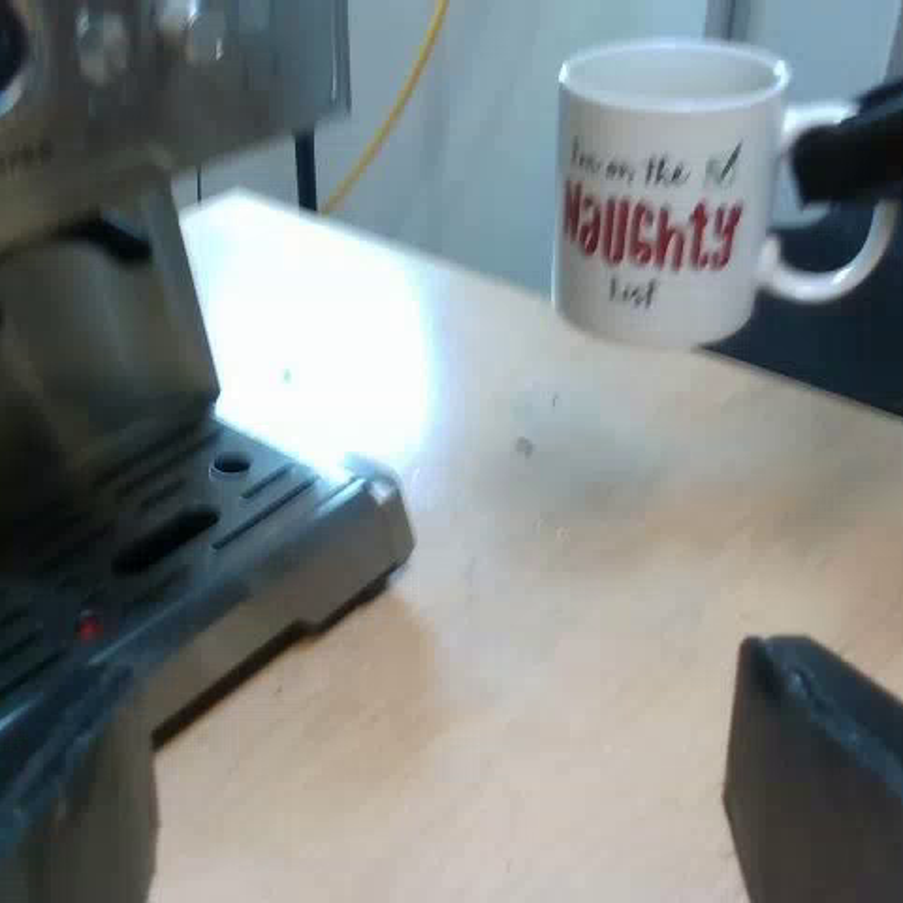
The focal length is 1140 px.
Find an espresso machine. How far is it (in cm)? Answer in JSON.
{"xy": [12, 283], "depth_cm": 46.7}
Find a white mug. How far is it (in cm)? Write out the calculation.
Pixel: (670, 190)
Endpoints: (721, 339), (732, 44)
Size in pixels = √((732 - 721)² + (339 - 44)²) = 295 px
Actual size ≈ 11.1 cm
Distance = focal length · actual size / size in pixels = 1140 · 11.1 / 295 = 42.9 cm
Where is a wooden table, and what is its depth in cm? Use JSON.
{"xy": [578, 619], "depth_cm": 53.1}
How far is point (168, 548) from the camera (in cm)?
49.1
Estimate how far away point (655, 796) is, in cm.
45.0
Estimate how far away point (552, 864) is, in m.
0.425
